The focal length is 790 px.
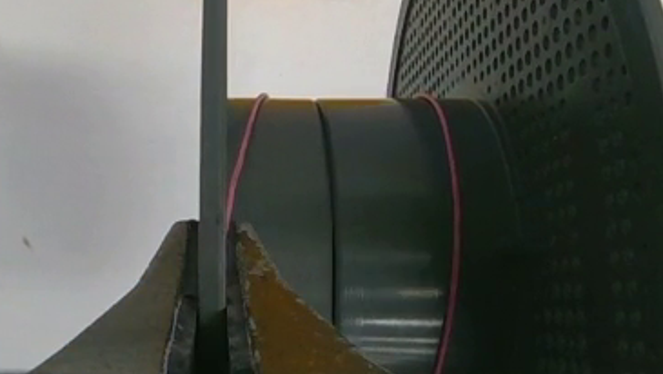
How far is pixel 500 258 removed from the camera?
169 mm

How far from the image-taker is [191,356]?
8.8 centimetres

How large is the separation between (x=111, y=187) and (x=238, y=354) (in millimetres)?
356

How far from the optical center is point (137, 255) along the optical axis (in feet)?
1.386

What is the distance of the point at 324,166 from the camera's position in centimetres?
16.9

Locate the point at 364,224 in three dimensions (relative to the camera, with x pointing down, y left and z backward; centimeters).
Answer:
(0.8, -0.6, -16.6)

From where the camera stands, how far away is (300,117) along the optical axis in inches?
6.88

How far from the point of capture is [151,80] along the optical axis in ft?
1.455

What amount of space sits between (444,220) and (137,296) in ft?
0.275

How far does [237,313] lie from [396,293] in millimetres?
73

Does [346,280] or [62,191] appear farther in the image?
[62,191]

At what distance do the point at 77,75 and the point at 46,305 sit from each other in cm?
12.8

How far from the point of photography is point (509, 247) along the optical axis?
0.553 ft

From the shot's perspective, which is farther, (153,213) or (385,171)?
(153,213)

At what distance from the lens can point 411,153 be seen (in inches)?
6.88

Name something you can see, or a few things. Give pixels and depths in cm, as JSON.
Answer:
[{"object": "smooth hub", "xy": [356, 226], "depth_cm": 16.6}]

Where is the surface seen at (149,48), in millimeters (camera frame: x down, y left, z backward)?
(-81, 106, -447)
